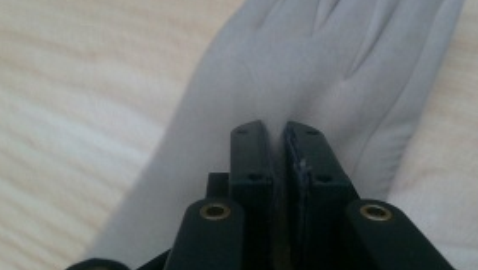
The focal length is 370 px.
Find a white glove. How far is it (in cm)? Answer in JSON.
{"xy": [323, 57], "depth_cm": 11.9}
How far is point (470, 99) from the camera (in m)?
0.139
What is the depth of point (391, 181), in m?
0.110
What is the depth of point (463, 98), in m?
0.140
